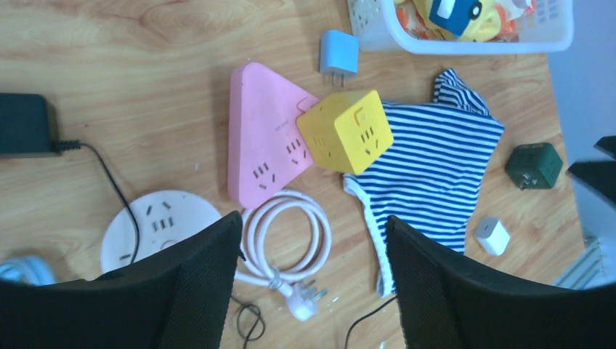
Which is farther from the robot gripper's fingertips: the charger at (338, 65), or the power strip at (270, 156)?
Options: the power strip | the charger
the charger
Keeping the gripper fixed, which way in the image must the yellow cube at (345, 131) be moved to line up with it: left or right?
Options: left | right
left
In the image, should the yellow cube at (345, 131) move up or down to reach the charger?
Options: up | down
up
